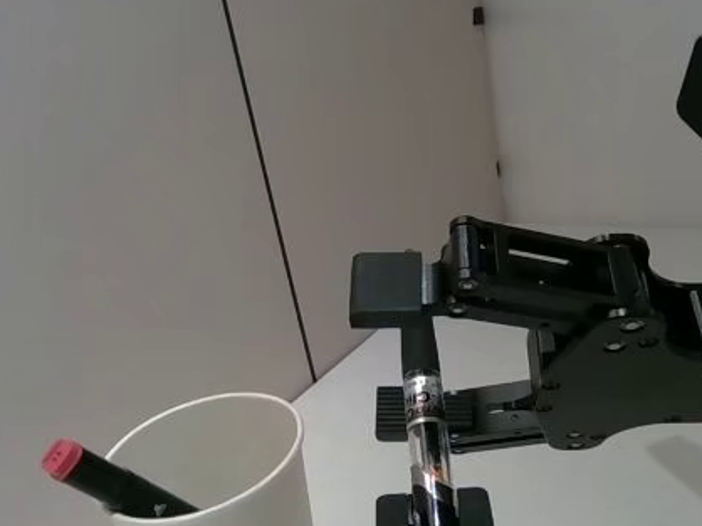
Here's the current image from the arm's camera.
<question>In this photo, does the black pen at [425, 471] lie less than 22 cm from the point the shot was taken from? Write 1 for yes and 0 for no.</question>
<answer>1</answer>
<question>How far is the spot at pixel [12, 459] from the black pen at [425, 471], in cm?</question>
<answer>About 28 cm, straight-line.</answer>
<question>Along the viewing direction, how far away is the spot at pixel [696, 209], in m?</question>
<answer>Close to 0.66 m.</answer>
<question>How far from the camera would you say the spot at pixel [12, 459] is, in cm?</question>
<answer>Somewhere near 36 cm.</answer>
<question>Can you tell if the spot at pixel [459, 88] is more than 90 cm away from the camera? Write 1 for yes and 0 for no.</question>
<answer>0</answer>
